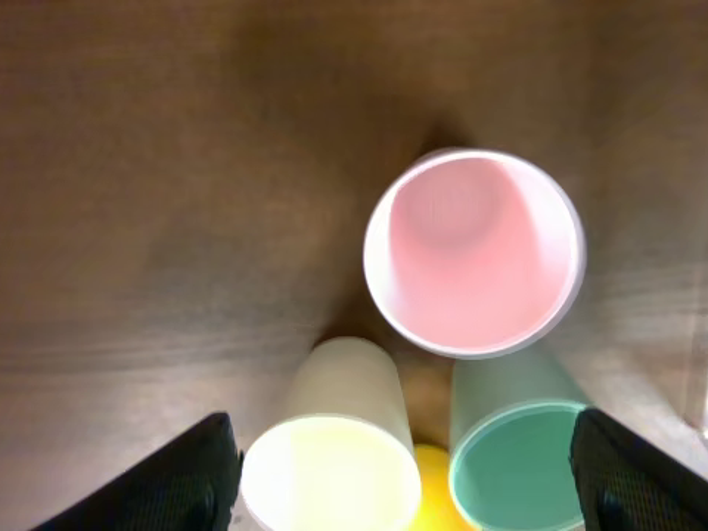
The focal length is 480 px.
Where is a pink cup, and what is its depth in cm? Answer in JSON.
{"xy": [475, 242], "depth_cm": 24.8}
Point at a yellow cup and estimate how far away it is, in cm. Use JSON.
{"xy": [435, 509], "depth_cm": 25.3}
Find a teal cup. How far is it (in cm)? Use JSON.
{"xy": [518, 398], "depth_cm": 19.7}
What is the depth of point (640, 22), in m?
0.214
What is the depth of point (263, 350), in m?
0.277
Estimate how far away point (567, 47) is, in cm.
21.8
